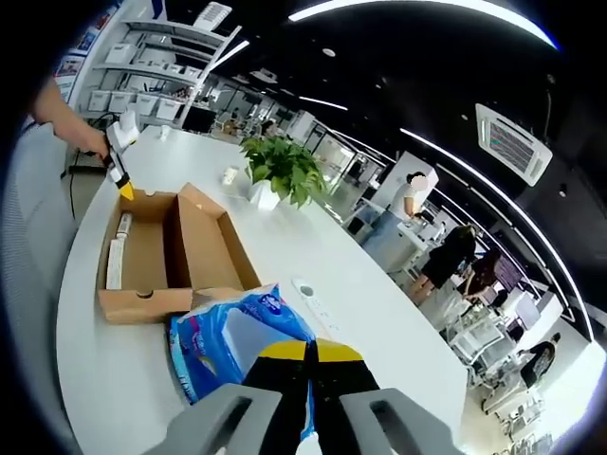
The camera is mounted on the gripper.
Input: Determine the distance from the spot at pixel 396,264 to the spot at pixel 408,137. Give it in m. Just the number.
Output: 3.4
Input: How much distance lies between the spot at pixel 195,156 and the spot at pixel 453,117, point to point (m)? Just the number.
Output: 3.6
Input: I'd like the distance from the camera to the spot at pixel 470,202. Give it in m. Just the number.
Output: 4.5
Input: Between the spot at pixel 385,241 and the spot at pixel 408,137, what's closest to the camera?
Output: spot at pixel 385,241
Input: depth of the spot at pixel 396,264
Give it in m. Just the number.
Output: 3.2
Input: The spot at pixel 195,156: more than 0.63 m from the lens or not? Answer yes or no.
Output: yes
